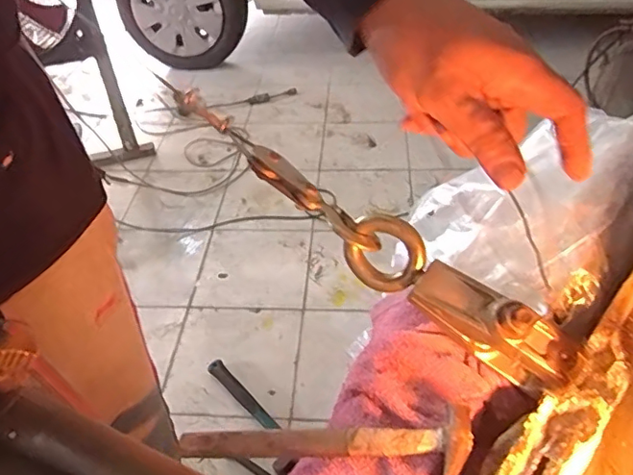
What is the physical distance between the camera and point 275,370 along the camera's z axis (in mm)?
1319

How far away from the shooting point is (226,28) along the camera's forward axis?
7.914 feet

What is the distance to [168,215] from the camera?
5.729 ft

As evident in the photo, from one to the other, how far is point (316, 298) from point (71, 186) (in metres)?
1.07

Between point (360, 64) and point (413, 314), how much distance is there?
169.0 cm

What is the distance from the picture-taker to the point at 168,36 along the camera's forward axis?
8.068 feet

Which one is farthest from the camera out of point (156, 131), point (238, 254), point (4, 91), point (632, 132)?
point (156, 131)

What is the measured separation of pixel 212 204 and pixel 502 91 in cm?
154.8

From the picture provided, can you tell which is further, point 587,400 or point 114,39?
point 114,39

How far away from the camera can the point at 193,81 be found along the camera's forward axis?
2514 millimetres

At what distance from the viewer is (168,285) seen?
1522 millimetres

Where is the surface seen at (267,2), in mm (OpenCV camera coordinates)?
(-212, -1013, 2321)

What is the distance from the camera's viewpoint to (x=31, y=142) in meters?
0.41

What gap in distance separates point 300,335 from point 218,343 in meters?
0.21

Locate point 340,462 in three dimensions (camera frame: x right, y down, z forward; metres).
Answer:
(0.020, 0.188, 0.452)

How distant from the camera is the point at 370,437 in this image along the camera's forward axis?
1.477 ft

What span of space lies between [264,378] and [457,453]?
3.072 ft

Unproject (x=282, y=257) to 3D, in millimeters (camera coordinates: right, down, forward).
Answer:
(-99, 58, 1586)

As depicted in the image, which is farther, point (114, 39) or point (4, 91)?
point (114, 39)

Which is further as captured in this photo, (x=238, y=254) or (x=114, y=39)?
(x=114, y=39)

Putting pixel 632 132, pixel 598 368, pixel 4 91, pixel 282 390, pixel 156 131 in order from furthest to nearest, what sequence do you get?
pixel 156 131, pixel 282 390, pixel 632 132, pixel 598 368, pixel 4 91

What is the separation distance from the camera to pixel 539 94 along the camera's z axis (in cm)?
30.6

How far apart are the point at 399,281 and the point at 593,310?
0.18 metres
